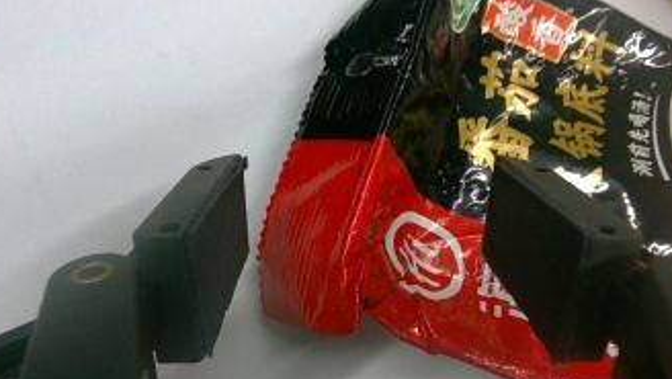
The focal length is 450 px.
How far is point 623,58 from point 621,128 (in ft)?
0.102

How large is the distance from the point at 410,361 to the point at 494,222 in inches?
2.14

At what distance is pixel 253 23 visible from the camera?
0.533 ft

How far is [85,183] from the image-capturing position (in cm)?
12.9

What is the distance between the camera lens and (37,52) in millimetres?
141

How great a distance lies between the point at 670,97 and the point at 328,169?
0.424 ft

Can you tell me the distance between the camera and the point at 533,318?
0.284 feet

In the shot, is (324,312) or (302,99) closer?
(324,312)

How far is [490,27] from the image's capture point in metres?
0.162

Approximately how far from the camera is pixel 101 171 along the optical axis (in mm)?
131

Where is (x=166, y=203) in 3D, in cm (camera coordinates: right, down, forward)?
(-3.1, 0.3, 8.3)

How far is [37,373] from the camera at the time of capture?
0.052m

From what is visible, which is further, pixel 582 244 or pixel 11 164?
pixel 11 164

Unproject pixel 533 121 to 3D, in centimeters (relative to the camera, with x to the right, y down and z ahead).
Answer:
(6.7, -2.3, 15.0)

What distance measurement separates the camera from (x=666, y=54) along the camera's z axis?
0.163m

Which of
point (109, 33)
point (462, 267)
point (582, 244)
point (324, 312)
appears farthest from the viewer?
point (109, 33)

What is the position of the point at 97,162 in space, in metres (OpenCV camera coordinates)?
(-0.070, -0.008, 0.132)

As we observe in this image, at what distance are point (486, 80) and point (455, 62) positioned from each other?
0.015m

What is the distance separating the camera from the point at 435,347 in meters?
0.107

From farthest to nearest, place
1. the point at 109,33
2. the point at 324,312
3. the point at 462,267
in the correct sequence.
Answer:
the point at 109,33
the point at 462,267
the point at 324,312

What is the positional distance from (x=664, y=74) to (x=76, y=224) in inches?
7.94

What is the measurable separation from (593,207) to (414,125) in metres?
0.058

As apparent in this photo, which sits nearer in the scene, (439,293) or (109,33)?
(439,293)
